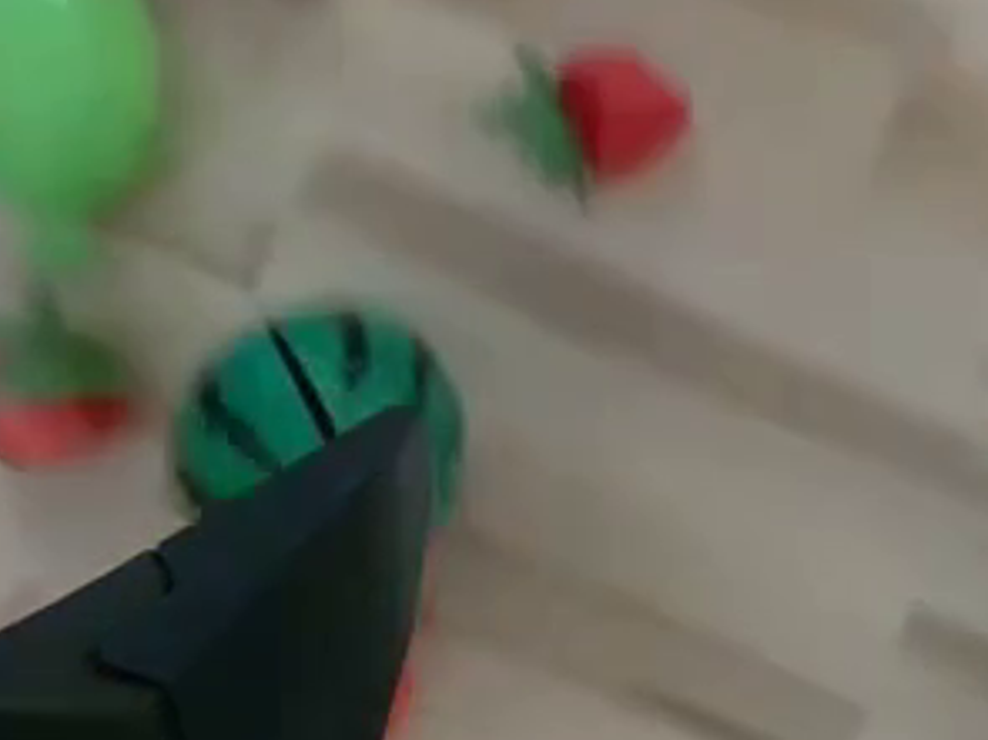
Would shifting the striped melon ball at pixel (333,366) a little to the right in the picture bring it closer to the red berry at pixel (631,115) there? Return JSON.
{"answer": "yes"}

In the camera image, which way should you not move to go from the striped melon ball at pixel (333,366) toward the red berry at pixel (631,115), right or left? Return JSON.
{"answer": "left"}

